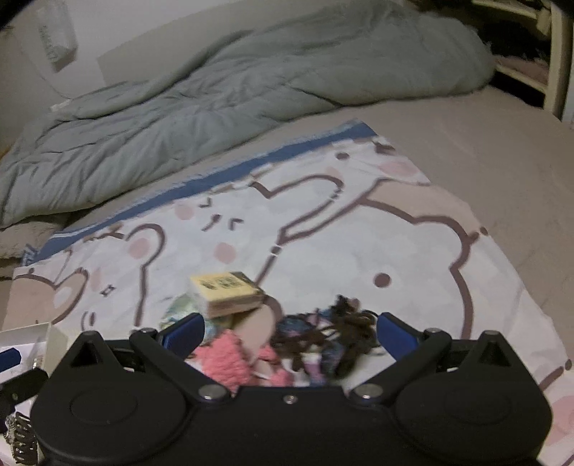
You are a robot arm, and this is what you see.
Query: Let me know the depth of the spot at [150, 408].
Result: I'd say 4.5 cm.
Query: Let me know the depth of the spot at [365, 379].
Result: I'd say 22.5 cm.
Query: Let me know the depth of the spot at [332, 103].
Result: I'd say 62.3 cm.
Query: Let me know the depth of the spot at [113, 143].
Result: I'd say 56.2 cm.
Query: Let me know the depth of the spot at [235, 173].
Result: I'd say 49.9 cm.
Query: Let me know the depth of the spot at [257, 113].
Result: I'd say 59.1 cm.
